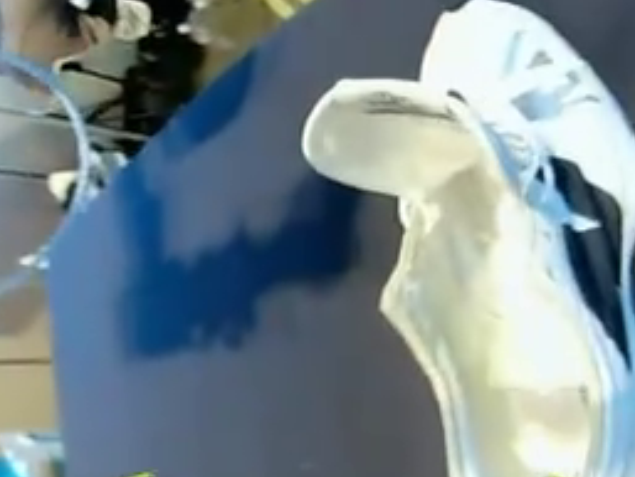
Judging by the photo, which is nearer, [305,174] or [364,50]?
[364,50]

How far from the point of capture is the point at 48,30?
64.30 inches

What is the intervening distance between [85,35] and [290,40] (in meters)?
1.662

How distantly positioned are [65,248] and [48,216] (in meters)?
1.331

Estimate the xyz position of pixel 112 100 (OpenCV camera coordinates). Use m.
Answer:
(-0.842, -0.578, 1.984)

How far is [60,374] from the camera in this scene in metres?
0.871

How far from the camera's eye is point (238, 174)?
49.3 cm

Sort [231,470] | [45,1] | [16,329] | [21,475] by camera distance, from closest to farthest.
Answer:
[231,470]
[21,475]
[45,1]
[16,329]

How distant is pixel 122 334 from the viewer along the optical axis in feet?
2.163

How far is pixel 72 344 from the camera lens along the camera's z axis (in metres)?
0.817

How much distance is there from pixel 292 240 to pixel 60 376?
2.255ft

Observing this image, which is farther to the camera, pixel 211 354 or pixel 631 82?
pixel 211 354

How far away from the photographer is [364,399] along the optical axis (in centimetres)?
35.5

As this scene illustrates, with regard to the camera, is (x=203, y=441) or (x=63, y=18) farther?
(x=63, y=18)

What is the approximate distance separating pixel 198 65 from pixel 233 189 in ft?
6.004

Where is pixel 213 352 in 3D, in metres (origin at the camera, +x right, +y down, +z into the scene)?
(-0.102, 0.109, 0.494)

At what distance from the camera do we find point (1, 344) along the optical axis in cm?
191.5

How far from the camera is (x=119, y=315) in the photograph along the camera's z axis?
66.9 cm

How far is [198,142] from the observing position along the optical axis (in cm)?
55.6

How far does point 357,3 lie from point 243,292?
0.271 m

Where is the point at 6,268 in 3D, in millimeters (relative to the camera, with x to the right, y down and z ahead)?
(-1285, 94, 1880)

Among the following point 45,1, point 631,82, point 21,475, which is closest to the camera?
point 631,82

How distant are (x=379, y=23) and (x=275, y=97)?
12.4 centimetres
